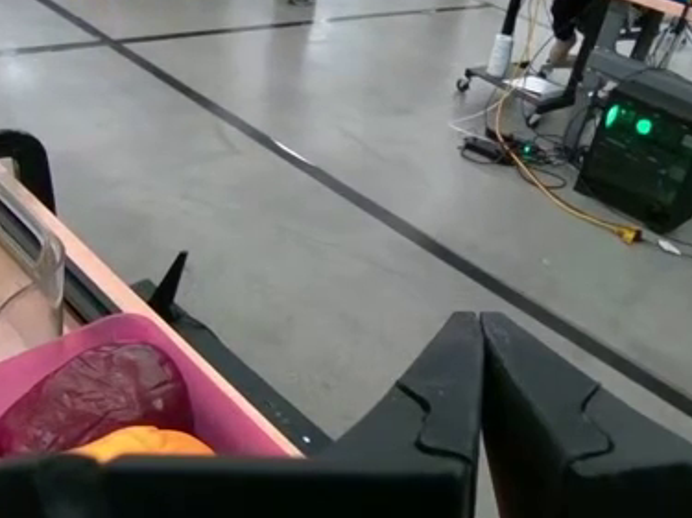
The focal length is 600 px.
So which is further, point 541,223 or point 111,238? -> point 541,223
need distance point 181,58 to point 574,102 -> 2.07m
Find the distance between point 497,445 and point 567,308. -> 2.00m
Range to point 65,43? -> 3.18m
